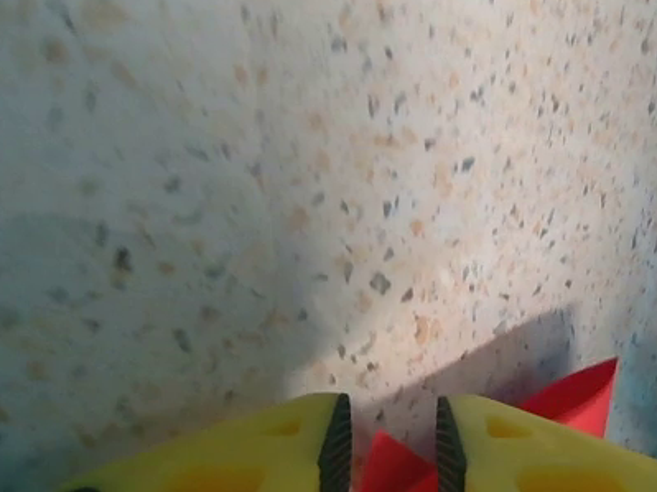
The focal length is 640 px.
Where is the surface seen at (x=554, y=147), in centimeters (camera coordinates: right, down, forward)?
(4.9, -2.1, 13.5)

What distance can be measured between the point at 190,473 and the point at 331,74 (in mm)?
55

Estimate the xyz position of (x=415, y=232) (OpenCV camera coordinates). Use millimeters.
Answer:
(15, -2, 112)

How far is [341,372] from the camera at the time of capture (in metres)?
0.108

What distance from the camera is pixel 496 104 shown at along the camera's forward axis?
0.119m

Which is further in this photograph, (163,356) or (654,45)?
(654,45)

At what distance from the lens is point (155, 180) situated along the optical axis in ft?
0.261

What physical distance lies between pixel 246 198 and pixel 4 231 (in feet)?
0.097

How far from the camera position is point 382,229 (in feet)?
0.349

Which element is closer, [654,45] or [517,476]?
[517,476]

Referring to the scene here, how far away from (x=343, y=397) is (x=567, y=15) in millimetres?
92

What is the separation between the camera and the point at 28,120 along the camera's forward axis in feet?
0.227

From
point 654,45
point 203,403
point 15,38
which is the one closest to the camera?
point 15,38

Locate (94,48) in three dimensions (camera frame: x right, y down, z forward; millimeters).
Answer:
(-26, -22, 71)

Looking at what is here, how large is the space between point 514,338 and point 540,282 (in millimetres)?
14

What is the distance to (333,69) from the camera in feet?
0.303

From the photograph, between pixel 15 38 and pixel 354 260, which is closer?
pixel 15 38

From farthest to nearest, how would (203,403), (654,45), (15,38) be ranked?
(654,45) → (203,403) → (15,38)

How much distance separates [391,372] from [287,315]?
0.028 m

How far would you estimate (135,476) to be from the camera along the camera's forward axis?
0.233ft

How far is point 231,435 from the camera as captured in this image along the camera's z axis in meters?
0.079

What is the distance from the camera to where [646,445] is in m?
0.208

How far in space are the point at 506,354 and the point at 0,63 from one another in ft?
0.365
